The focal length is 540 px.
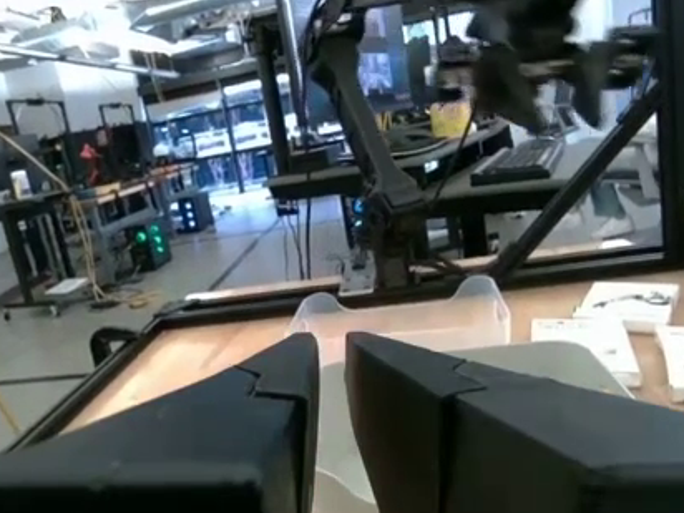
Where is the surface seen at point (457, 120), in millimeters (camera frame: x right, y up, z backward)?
(301, 363, -1480)

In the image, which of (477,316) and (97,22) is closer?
(477,316)

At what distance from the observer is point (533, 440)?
5.0 cm

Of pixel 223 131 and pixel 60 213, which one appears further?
pixel 223 131

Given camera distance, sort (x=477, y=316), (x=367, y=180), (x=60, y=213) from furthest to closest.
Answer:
(x=60, y=213), (x=367, y=180), (x=477, y=316)

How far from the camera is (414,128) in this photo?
1.492m

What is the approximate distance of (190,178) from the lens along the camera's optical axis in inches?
180.75

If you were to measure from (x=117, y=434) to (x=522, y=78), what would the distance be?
500mm

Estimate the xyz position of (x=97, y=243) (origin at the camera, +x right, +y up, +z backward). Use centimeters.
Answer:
(-179.2, 9.7, -373.7)

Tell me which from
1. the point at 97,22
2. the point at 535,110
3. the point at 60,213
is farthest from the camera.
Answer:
the point at 97,22

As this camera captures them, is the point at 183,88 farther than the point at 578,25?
Yes

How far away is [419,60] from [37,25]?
423.3 centimetres

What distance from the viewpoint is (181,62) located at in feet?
15.592

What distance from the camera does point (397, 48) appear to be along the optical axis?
1.422 m

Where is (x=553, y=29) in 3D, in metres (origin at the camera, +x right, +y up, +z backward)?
(0.182, 0.198, -0.491)

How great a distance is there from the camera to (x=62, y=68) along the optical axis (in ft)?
14.637

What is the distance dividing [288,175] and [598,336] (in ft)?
3.133

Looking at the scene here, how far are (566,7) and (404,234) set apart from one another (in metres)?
0.357

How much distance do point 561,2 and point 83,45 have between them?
16.278ft

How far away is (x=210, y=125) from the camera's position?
454.2cm

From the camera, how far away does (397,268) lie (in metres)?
0.796

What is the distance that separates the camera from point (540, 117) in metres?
0.478

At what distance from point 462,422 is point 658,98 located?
790 mm
